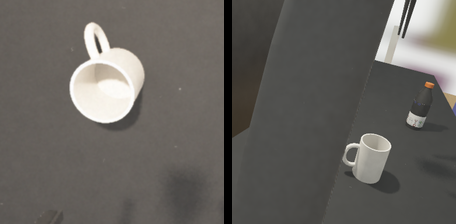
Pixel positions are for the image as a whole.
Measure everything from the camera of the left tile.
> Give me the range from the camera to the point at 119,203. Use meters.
0.53
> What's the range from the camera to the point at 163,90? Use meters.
0.45
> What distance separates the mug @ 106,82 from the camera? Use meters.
0.46
